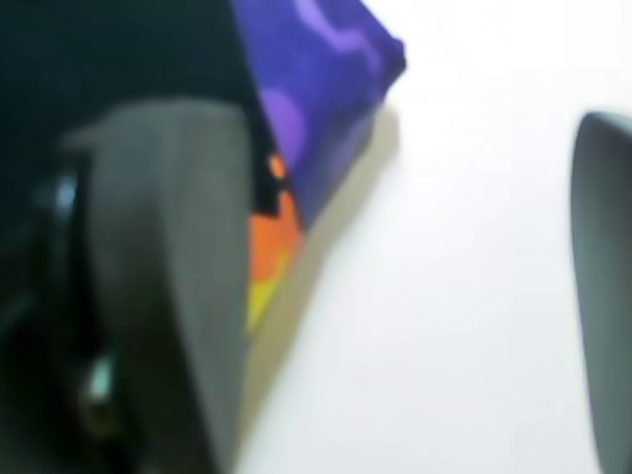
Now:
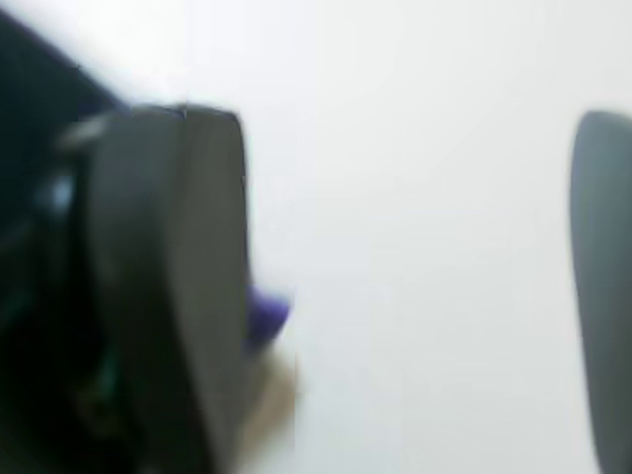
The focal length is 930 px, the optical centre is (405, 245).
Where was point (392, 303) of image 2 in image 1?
out of view
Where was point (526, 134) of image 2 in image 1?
out of view
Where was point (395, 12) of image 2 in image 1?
out of view
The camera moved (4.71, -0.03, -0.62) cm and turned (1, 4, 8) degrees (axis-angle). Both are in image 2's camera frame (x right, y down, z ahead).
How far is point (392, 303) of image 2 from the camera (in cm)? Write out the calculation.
In image 1: out of view, so can't triangulate
Estimated depth ≈ 22.8 cm
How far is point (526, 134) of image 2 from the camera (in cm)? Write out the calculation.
In image 1: out of view, so can't triangulate
Estimated depth ≈ 24.8 cm
